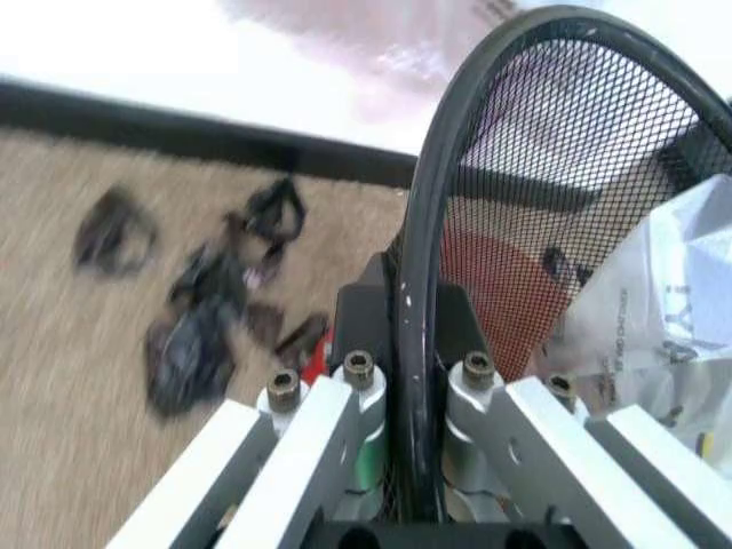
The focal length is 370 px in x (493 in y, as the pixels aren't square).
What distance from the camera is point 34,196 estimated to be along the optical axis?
0.315 meters

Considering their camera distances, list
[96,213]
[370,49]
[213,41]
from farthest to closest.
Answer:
[96,213] > [213,41] > [370,49]

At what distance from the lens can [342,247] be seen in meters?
0.438

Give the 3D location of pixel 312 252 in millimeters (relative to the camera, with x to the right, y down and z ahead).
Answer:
(-57, -19, 419)

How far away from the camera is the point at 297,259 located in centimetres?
40.8

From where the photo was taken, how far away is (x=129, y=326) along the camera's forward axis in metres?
0.322

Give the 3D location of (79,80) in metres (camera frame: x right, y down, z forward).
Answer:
(-0.220, -0.113, 0.286)

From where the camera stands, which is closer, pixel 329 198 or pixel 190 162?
pixel 190 162

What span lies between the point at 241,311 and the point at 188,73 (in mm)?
164

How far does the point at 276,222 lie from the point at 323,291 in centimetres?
7.6

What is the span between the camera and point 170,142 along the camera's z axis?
0.355 metres

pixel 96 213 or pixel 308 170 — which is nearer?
pixel 96 213

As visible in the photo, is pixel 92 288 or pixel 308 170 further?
pixel 308 170

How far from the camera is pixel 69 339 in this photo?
302mm

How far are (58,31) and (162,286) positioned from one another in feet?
0.528

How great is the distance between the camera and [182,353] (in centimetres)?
33.0

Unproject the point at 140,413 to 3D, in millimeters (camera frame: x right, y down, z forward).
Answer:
(-187, 87, 310)

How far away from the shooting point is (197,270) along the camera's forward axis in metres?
0.354

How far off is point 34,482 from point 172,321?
124mm

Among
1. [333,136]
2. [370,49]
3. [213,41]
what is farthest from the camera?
[333,136]

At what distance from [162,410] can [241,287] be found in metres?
0.107

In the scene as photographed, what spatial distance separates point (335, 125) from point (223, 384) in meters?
0.220

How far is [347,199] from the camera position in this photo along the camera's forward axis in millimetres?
456
